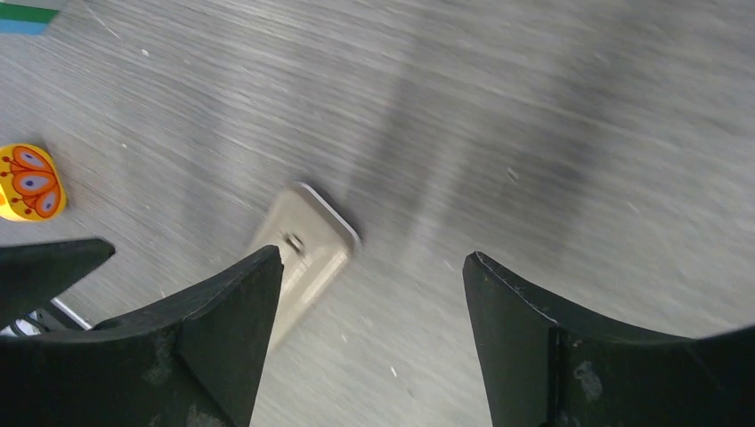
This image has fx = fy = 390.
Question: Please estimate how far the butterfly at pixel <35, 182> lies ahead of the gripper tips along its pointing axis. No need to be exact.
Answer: ~13 cm.

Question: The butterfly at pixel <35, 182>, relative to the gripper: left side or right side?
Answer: Left.

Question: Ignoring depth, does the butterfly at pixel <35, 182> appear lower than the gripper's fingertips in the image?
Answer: No.

